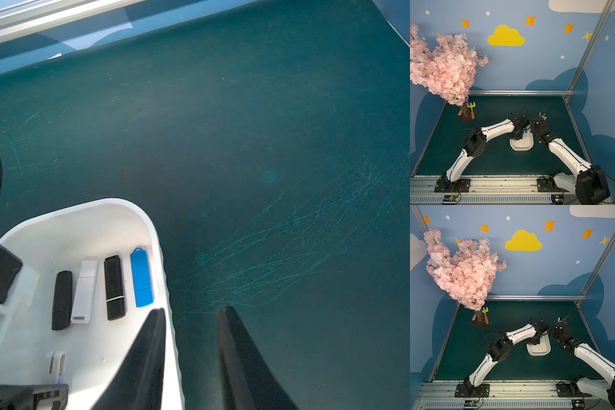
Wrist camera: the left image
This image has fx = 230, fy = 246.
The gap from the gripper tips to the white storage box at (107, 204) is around 15.4 cm.
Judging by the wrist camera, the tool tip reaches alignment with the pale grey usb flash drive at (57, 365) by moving down.
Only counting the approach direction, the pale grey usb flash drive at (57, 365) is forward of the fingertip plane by 6.6 cm.
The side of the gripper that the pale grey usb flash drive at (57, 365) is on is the left.
